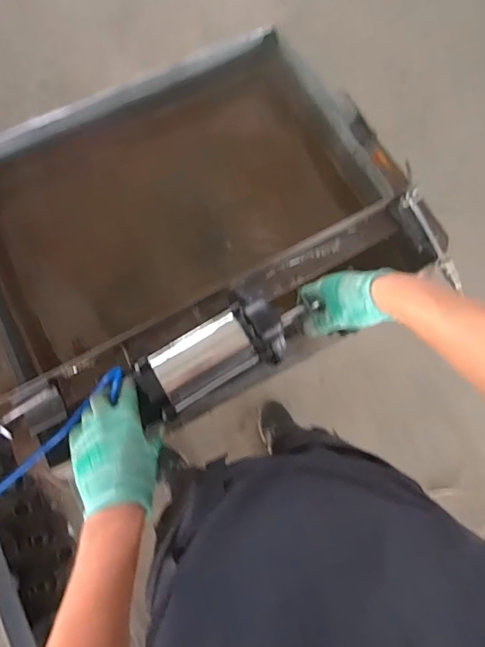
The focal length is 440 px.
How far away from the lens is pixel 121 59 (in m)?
1.65

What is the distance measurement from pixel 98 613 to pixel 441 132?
6.694ft

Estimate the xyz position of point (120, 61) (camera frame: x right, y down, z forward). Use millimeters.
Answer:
(-507, -1085, 1648)

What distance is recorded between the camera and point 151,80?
0.76 m

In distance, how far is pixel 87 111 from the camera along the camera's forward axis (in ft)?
2.45

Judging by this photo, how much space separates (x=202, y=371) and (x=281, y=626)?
34.6 cm

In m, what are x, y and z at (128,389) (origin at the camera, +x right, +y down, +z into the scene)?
(-0.146, 0.080, 0.548)

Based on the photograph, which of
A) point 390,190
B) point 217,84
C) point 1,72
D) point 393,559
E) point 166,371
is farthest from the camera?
point 1,72

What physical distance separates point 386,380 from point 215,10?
5.122 feet

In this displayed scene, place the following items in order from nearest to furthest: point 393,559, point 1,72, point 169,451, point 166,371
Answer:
point 393,559
point 166,371
point 169,451
point 1,72

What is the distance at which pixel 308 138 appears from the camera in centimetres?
93.4

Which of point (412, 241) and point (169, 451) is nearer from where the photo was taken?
point (412, 241)

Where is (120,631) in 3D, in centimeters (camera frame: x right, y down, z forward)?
(-11.3, 27.4, 41.7)

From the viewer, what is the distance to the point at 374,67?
1.80 m

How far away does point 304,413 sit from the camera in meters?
1.51

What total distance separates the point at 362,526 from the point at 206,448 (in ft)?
3.87

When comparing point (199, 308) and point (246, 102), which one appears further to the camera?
point (246, 102)

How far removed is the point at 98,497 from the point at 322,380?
3.605 feet

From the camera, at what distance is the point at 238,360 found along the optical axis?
0.60 meters

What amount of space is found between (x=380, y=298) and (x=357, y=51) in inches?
67.72

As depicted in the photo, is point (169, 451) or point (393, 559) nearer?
point (393, 559)

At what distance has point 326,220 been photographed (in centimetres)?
101.6

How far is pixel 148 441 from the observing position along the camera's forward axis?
20.73 inches
